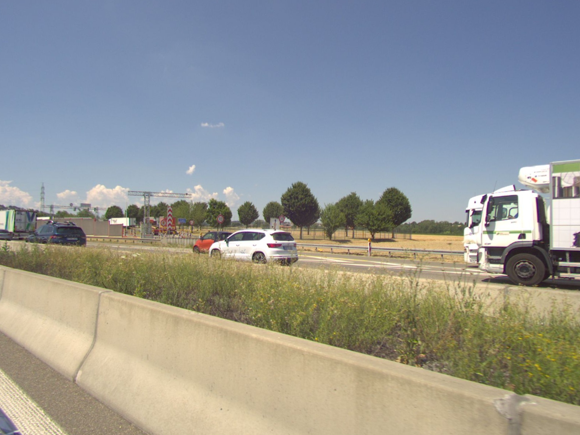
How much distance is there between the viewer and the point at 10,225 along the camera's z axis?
156 feet

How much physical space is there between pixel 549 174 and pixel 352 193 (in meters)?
66.2

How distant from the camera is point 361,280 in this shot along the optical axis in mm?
11863

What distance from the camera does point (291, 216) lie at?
67.0 meters

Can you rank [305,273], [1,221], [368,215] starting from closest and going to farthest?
1. [305,273]
2. [1,221]
3. [368,215]

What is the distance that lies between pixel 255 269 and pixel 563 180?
10.6 meters

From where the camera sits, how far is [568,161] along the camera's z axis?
37.0ft

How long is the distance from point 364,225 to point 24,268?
69761 millimetres

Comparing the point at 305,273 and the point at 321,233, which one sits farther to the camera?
the point at 321,233

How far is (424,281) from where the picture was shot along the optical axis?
11.7 m

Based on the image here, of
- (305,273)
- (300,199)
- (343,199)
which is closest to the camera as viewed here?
(305,273)

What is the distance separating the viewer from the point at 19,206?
4675 cm

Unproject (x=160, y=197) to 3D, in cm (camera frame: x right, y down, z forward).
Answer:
(-1805, -278, 5037)

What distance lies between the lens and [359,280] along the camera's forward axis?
1188 cm

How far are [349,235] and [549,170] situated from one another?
62.0m

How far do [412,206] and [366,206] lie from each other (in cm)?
1407

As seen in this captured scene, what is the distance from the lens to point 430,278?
12.9 meters

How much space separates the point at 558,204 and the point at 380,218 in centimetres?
6131

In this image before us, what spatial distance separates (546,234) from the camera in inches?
441

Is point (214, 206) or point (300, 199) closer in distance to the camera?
point (300, 199)

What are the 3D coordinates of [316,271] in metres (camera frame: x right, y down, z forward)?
(1.04, 2.08, 14.64)

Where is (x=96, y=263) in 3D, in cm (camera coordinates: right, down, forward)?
(-398, 92, 738)

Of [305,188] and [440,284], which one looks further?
[305,188]
